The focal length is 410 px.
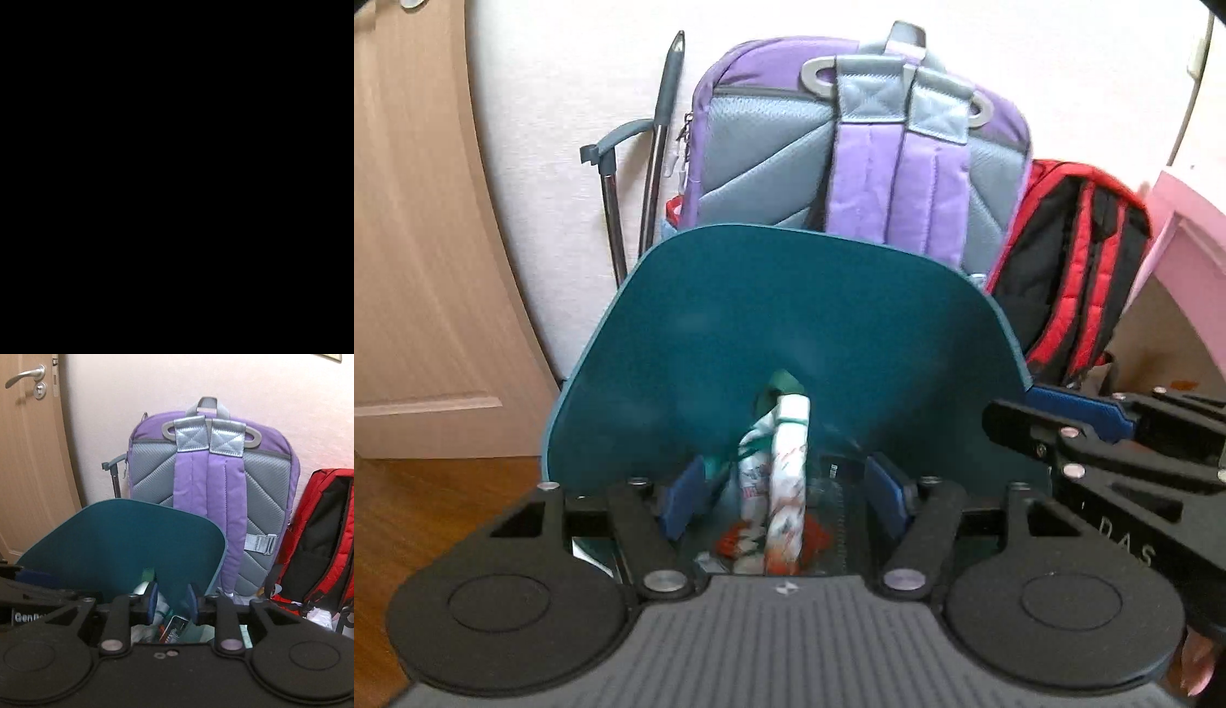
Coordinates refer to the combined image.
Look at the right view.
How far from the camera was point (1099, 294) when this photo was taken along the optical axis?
433mm

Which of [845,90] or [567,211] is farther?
[567,211]

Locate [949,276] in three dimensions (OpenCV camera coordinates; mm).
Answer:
(110, -57, 255)

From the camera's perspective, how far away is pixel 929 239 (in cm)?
30.4

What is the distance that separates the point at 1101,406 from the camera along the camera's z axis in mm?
136

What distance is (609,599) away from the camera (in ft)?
0.168

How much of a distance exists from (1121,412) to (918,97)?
0.798ft

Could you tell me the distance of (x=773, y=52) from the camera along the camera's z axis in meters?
0.229

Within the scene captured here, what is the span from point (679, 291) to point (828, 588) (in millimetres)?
235

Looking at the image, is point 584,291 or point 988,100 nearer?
point 988,100

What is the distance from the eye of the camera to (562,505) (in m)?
0.082

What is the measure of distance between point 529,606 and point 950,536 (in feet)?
0.252

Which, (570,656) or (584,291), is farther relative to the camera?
(584,291)

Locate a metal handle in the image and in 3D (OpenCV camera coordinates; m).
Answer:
(660, 158), at (-0.145, -0.236, 0.418)

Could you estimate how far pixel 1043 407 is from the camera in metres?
0.168

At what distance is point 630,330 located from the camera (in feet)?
0.707

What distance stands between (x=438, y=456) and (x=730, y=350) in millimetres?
956

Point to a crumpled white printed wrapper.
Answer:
[785, 490]

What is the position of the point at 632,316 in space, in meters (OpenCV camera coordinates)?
(-0.085, -0.025, 0.216)
